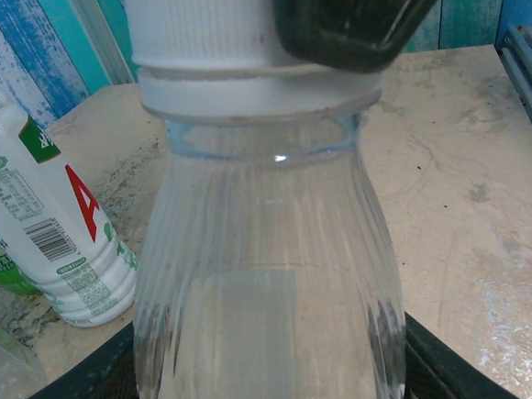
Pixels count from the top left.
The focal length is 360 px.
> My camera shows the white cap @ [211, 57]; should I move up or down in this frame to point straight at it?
up
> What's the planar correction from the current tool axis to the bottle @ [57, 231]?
left 128 mm; down 41 mm
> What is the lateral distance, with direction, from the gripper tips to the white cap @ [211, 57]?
left 8 mm
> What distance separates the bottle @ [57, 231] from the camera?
~212 mm
